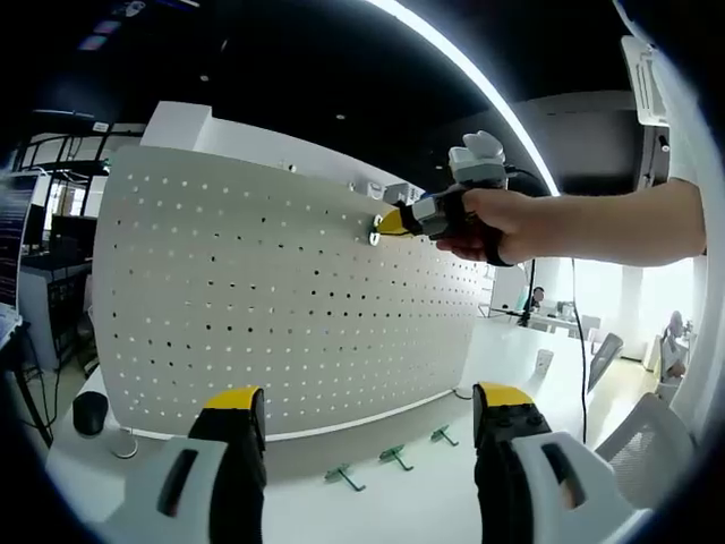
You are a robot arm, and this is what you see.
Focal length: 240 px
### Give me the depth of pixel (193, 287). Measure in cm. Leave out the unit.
21.2

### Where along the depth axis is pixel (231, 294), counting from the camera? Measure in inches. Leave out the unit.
9.4

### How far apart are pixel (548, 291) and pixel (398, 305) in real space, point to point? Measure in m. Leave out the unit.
5.451

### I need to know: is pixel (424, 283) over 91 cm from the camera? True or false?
False

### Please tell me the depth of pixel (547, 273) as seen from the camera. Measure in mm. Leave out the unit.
4231

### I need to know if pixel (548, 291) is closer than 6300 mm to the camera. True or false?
True

